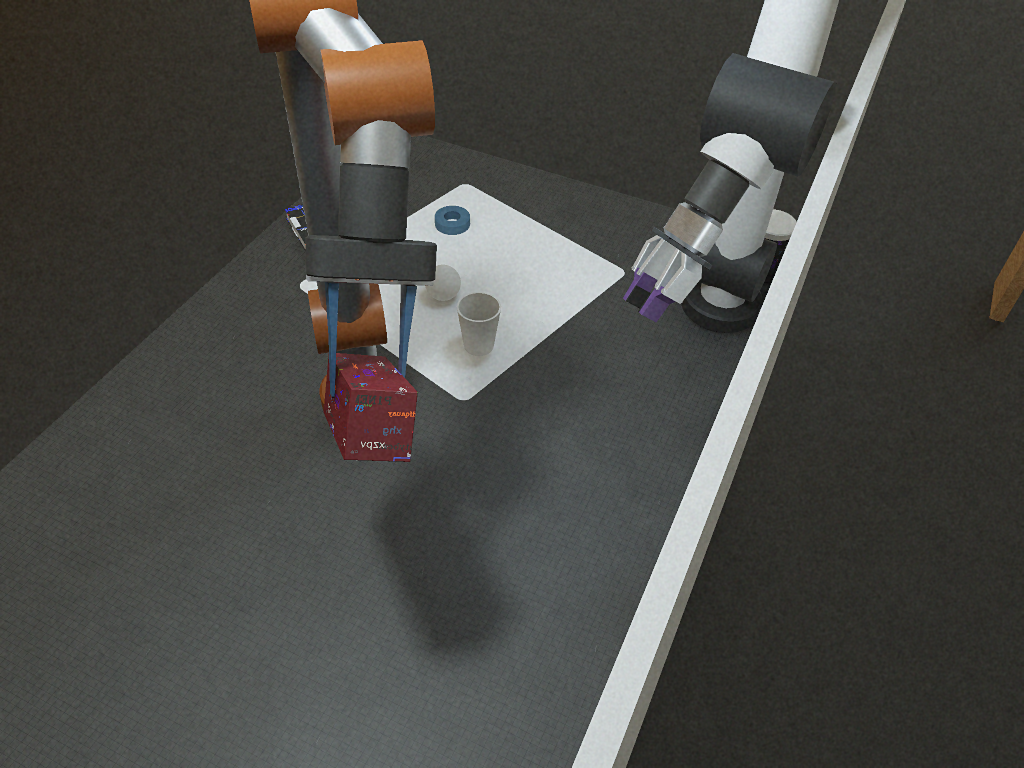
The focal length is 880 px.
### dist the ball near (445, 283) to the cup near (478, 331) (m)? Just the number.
0.14

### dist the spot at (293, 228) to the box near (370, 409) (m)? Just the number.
0.93

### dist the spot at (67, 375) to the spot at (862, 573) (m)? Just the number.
2.10

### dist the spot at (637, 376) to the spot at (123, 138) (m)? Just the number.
2.52

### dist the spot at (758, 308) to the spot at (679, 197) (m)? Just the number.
1.60

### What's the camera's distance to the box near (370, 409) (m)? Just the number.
0.84

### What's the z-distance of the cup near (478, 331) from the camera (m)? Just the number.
1.41

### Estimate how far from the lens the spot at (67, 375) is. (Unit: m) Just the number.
2.38

